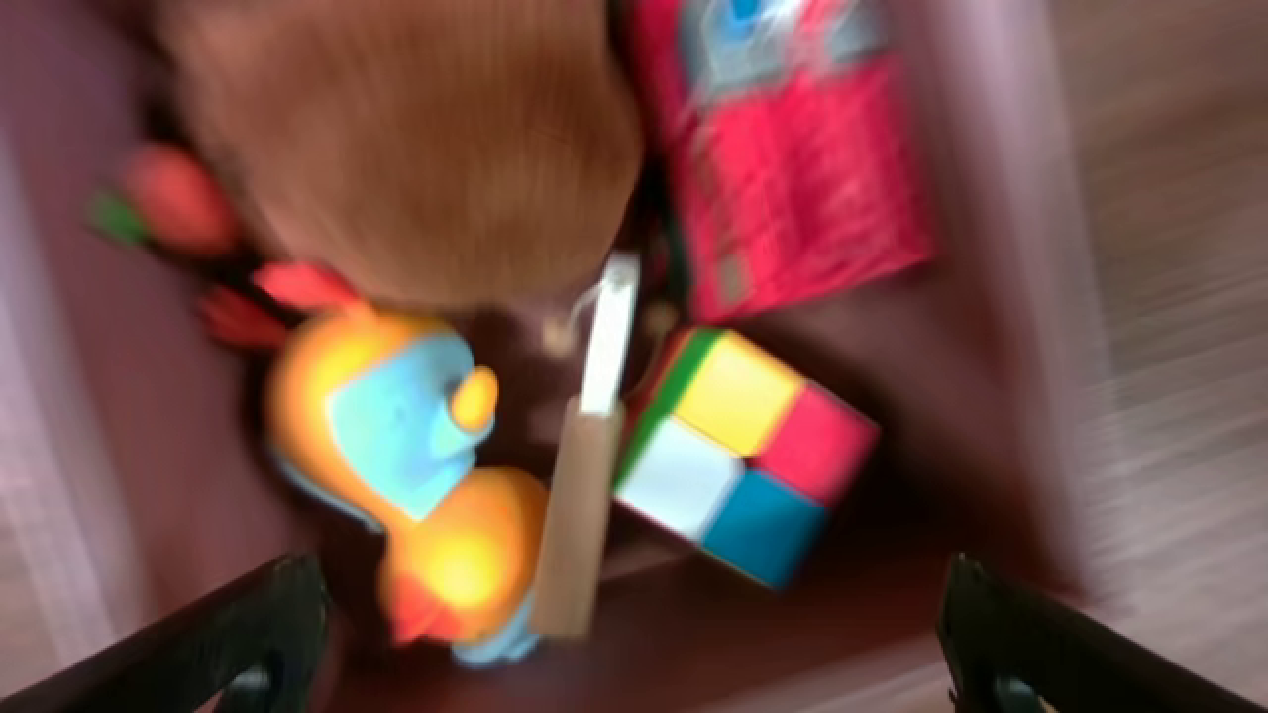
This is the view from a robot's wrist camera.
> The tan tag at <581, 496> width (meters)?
0.014 m
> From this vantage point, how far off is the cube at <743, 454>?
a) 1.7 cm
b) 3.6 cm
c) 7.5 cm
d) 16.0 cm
d)
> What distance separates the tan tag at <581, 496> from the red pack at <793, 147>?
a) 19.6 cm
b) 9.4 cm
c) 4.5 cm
b)
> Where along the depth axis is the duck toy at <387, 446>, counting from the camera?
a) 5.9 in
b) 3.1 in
a)
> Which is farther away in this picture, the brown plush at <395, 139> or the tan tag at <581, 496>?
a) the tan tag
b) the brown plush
a)
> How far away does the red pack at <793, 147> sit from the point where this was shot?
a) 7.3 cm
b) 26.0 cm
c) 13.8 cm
c)
